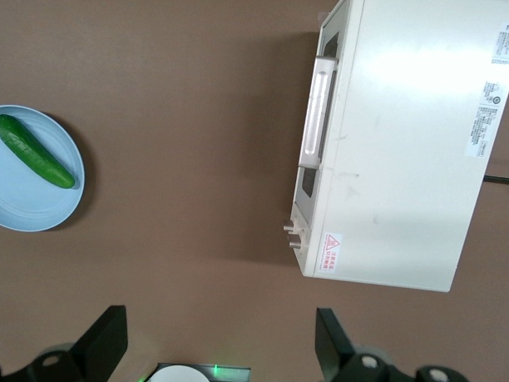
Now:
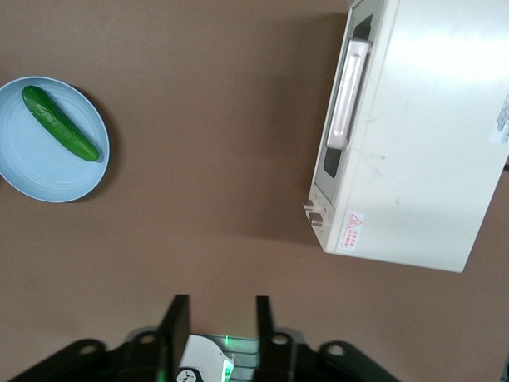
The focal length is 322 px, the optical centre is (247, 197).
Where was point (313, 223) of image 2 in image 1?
[292, 245]
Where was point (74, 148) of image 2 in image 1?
[48, 176]
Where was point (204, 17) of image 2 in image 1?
[176, 41]
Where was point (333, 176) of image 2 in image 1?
[309, 195]
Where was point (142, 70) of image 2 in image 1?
[116, 95]
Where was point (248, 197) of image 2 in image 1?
[229, 219]
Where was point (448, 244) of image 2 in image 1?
[432, 262]
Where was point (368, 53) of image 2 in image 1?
[335, 70]
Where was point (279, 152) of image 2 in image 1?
[258, 172]
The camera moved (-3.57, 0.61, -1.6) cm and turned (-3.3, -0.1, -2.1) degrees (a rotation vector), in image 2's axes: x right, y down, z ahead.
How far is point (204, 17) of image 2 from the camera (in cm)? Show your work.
Same point in image 1: (176, 41)
Lens distortion: small
Corrected for the turn = (176, 41) rotated by (3.3, 0.1, 2.1) degrees = (181, 15)
Parallax in x = 181 - 204 = -23 px
Pixels from centre = 181 - 247 = -66 px
Depth = (focal length * move right - pixels from centre * move ahead) / parallax = (322 * (-3.57) - (-66) * (-1.6)) / (-23) = (-1149.54 - 105.6) / (-23) = -1255.14 / (-23) = 54.6 cm
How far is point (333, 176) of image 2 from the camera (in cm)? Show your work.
Same point in image 1: (309, 195)
Lens distortion: small
Corrected for the turn = (309, 195) rotated by (3.3, 0.1, 2.1) degrees = (310, 179)
Parallax in x = 310 - 333 = -23 px
Pixels from centre = 310 - 247 = 63 px
Depth = (focal length * move right - pixels from centre * move ahead) / parallax = (322 * (-3.57) - 63 * (-1.6)) / (-23) = (-1149.54 - (-100.8)) / (-23) = -1048.74 / (-23) = 45.6 cm
